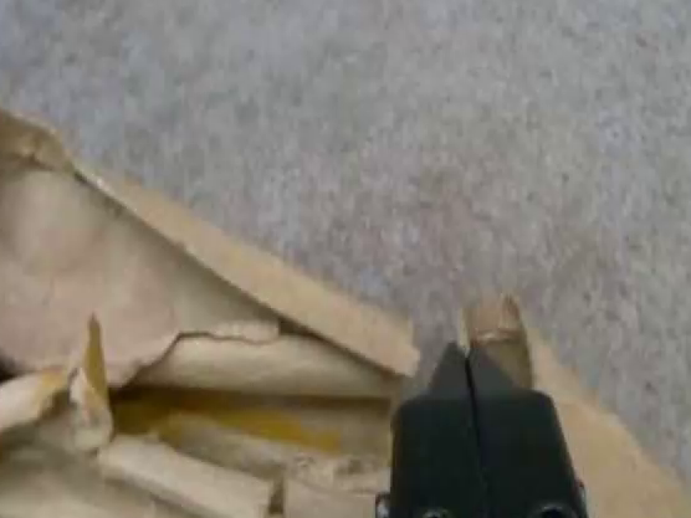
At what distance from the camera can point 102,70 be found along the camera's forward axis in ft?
0.67

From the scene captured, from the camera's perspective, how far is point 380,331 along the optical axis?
0.13m

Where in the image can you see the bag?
(72, 368)

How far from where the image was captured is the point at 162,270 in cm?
13.7

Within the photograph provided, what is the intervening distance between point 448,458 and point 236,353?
5.2 cm

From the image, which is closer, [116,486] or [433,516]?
[433,516]

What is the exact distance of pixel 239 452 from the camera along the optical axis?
0.13 metres

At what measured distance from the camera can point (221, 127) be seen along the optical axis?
19.5 centimetres

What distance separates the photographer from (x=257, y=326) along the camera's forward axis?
0.13 m

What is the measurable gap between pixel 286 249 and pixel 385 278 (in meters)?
0.03

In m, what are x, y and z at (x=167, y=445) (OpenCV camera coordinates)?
(-0.038, 0.030, 0.134)

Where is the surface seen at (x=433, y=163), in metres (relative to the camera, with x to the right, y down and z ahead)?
(0.027, -0.022, 0.188)

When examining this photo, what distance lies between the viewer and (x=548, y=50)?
0.21 metres

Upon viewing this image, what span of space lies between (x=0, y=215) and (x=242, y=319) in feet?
0.18

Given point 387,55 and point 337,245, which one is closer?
point 337,245

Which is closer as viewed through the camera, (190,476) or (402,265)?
(190,476)

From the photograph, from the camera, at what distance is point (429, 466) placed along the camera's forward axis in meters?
0.10

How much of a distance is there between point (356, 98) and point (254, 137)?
0.110 feet
